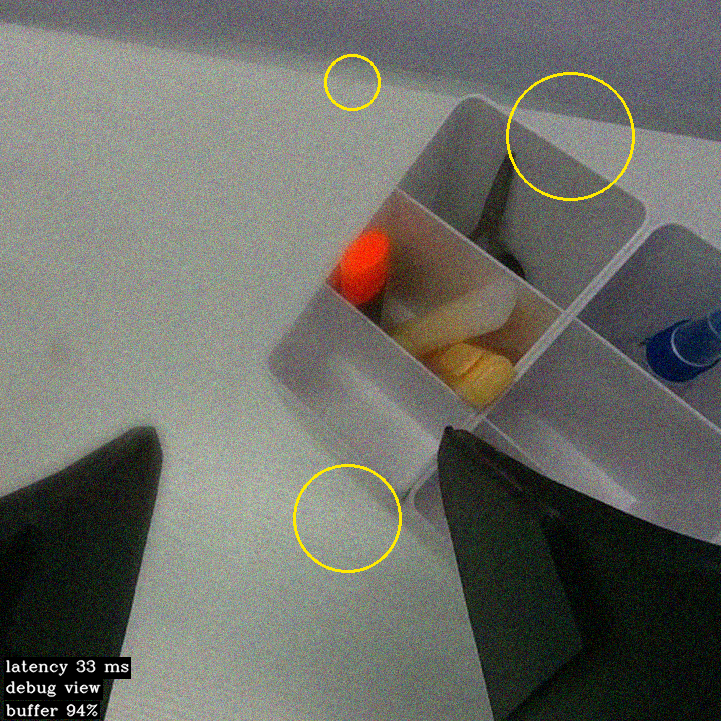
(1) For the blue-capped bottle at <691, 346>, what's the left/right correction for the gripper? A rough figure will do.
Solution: right by 15 cm
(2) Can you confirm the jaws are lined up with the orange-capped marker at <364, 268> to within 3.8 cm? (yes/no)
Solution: no
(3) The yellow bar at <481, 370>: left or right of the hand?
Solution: right
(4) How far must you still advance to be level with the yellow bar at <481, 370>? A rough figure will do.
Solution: 7 cm
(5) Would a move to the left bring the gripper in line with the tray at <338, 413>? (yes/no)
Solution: no
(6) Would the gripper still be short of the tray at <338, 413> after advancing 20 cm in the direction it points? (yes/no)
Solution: no
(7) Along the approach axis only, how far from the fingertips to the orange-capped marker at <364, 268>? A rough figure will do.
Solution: 12 cm
